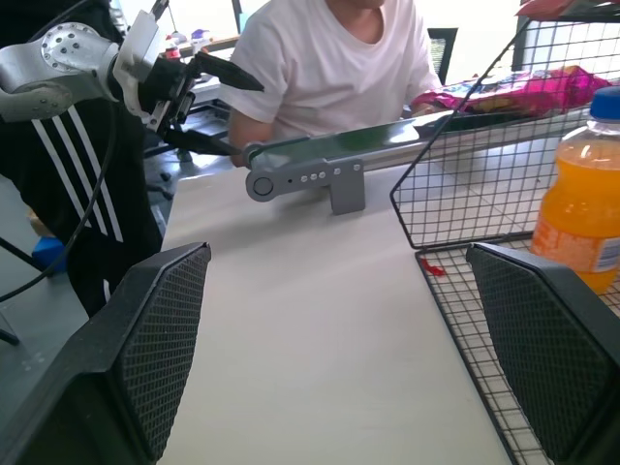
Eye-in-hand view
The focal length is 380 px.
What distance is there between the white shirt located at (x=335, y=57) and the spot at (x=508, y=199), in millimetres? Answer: My estimate is 500mm.
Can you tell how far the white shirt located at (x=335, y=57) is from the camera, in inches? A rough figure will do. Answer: 31in or so.
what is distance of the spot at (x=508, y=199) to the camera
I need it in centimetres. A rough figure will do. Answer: Somewhere near 45cm.
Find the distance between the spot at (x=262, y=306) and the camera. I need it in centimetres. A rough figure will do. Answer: Roughly 35cm.
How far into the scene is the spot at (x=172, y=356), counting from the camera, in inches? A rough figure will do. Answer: Around 3in.
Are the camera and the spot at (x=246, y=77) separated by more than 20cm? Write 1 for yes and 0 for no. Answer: 1
